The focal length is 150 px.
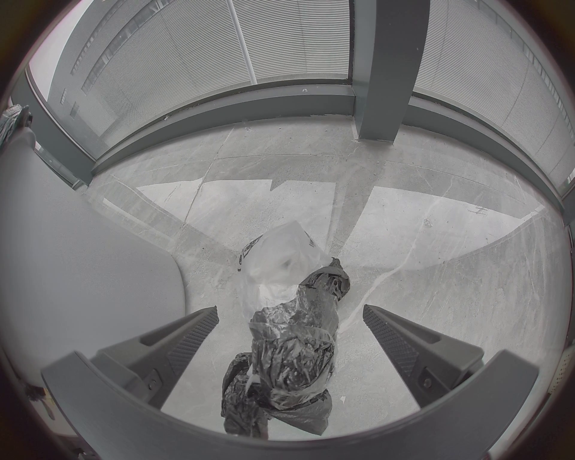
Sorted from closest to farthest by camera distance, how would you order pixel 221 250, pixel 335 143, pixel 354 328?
pixel 354 328, pixel 221 250, pixel 335 143

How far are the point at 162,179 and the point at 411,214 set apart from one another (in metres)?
0.454

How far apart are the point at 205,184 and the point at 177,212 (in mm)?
65

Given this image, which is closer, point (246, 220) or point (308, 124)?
point (246, 220)

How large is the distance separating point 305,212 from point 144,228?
0.288m

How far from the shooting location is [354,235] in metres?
0.163

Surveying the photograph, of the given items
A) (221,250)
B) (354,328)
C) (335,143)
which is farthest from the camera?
(335,143)

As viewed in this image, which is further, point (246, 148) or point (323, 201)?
point (246, 148)

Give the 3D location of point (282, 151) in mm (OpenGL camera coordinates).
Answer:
(-8, 130, -235)

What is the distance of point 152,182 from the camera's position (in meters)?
0.283

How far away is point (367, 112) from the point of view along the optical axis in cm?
18.5

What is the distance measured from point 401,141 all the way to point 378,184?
13.4cm

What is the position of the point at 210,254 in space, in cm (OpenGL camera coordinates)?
(-9.7, -2.9, -18.2)

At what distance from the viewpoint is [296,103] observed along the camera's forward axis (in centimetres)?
25.2

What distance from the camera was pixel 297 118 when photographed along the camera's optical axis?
271 mm

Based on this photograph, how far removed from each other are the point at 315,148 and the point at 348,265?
0.182m

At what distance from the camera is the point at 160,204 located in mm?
238

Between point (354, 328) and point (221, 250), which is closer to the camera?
point (354, 328)

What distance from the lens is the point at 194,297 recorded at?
163 mm

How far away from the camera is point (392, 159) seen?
0.656 ft

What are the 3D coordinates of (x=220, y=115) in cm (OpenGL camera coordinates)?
(-15.5, 26.6, -28.9)

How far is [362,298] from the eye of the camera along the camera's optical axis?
137 millimetres

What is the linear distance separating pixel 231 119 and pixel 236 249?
1.015 ft
